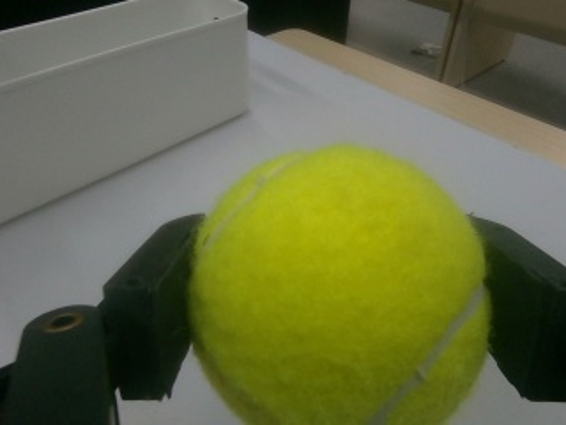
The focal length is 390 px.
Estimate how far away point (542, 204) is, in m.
0.28
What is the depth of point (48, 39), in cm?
30.6
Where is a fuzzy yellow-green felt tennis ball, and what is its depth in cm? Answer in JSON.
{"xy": [340, 301], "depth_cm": 7.0}
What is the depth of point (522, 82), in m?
1.81
